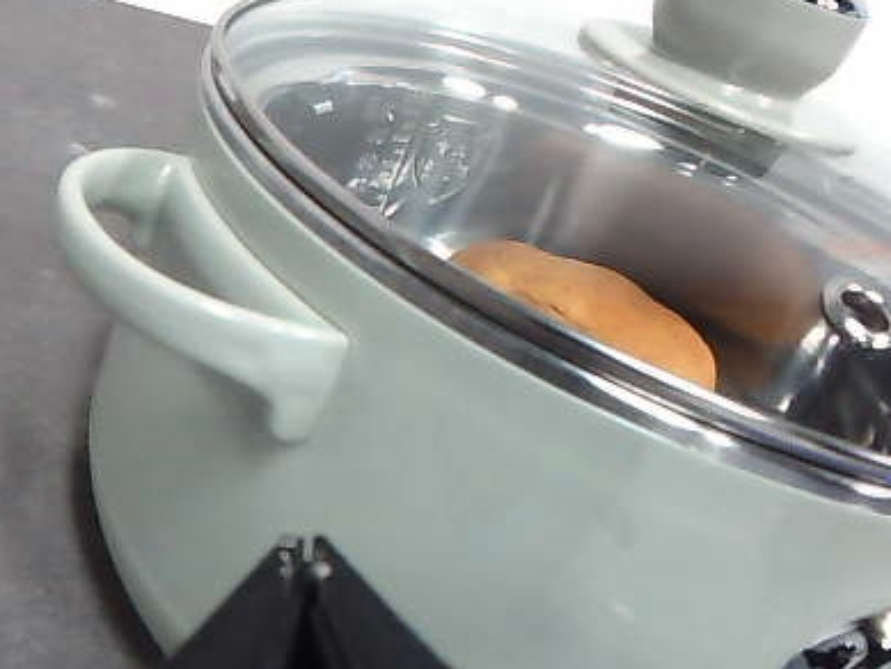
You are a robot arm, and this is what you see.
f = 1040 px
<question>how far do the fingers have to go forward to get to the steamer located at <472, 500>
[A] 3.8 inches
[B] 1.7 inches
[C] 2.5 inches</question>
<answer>B</answer>
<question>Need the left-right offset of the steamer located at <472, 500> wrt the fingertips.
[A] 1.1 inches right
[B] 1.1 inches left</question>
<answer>A</answer>
